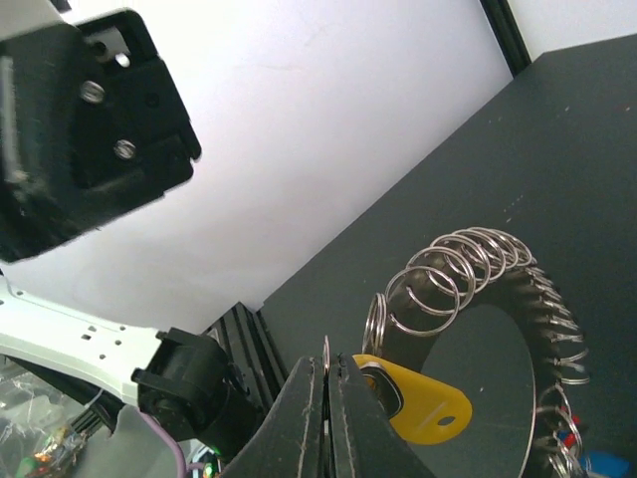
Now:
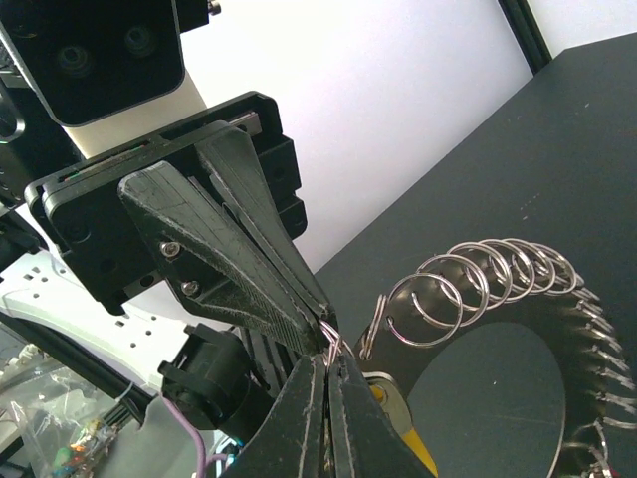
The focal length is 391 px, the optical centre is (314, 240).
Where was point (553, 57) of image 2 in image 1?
[533, 59]
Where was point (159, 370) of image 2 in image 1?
[133, 378]
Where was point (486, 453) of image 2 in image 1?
[476, 462]
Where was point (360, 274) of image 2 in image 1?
[343, 274]
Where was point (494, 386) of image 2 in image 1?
[480, 393]
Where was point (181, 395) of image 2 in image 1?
[159, 402]
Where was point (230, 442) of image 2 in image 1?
[207, 451]
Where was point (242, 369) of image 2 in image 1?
[221, 372]
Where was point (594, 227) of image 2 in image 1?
[579, 230]
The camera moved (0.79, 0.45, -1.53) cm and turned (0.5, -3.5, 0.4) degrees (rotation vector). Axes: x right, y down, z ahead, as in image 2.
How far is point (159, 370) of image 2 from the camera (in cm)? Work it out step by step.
In image 1: (133, 378)
Lens distortion: small
With the camera's turn undone = (133, 378) rotated by (-0.5, 3.5, -0.4) degrees = (162, 379)
Shift in y = 379 − 370 = 9 px, too small to triangulate
Depth ≈ 37.7 cm
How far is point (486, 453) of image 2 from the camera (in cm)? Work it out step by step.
In image 1: (476, 462)
Lens distortion: small
With the camera's turn undone = (476, 462) rotated by (-0.5, 3.5, -0.4) degrees = (507, 472)
Shift in x = 507 − 486 = 21 px
Pixels from centre = 507 − 314 = 193 px
Depth = (focal length × move right − pixels from centre × move ahead) / shift = (391 × 0.79 − 193 × (-1.53)) / 21 = (308.89 − (-295.29)) / 21 = 604.18 / 21 = 28.8 cm
